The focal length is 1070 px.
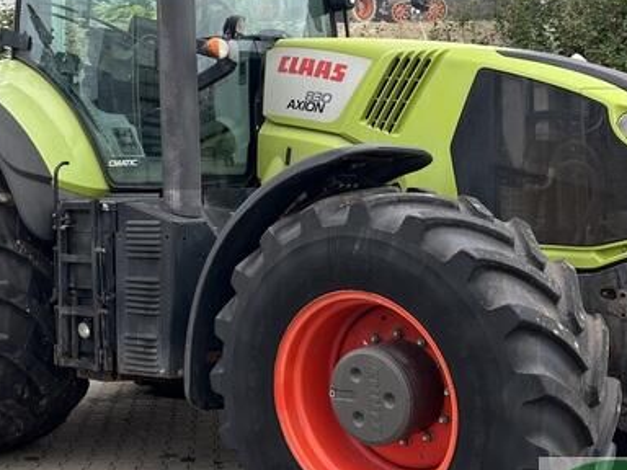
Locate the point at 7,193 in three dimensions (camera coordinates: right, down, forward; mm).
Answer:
(-1375, -186, 4759)

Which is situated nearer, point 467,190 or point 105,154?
point 467,190

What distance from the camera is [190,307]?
13.9 feet

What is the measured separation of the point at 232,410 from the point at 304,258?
610 mm

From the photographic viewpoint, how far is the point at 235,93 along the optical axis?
462cm

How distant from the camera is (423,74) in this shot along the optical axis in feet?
13.4

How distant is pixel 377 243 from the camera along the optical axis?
3.41m

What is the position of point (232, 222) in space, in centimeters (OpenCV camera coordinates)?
(-29, -4, 386)

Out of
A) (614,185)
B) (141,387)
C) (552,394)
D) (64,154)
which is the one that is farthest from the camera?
(141,387)

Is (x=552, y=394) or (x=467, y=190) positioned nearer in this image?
(x=552, y=394)

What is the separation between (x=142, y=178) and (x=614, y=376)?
6.96 ft

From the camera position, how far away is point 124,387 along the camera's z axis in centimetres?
671

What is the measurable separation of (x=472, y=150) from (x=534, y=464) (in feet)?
4.22

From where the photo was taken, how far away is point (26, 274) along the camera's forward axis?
15.3 feet

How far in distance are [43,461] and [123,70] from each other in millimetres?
1914

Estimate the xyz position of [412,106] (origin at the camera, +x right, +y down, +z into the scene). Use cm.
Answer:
(38, -49, 410)

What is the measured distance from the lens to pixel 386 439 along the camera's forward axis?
351 cm

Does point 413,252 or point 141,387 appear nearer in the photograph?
point 413,252

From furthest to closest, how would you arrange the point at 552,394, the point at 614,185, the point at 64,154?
the point at 64,154 > the point at 614,185 > the point at 552,394

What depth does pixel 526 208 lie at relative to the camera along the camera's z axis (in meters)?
3.94

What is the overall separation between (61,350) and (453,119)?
1945 mm

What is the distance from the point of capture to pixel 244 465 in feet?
12.2

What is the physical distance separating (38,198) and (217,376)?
1363 millimetres
